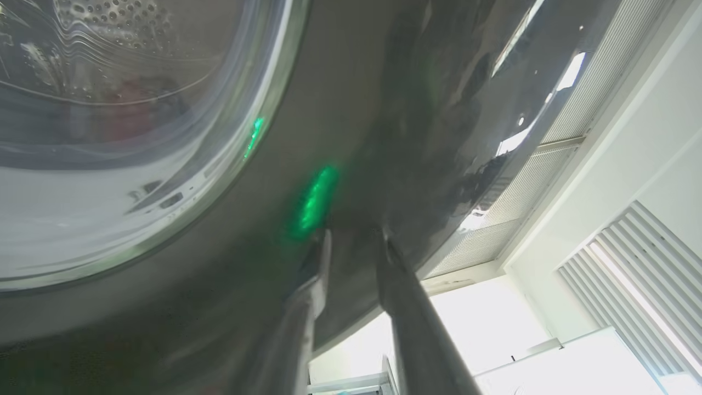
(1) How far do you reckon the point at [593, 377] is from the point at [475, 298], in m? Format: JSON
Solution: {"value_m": 1.501}
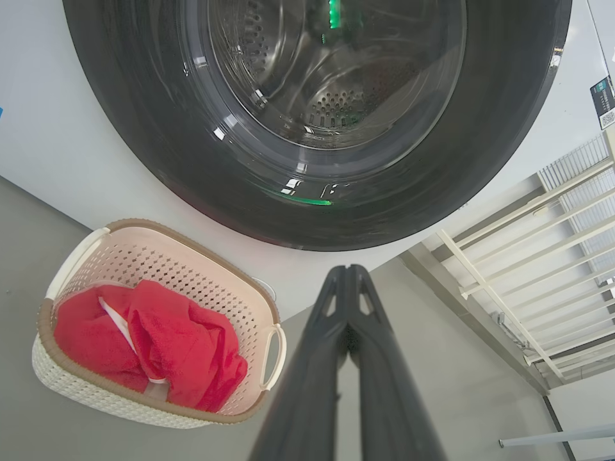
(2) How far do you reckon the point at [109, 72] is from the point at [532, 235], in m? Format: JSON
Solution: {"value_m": 1.704}
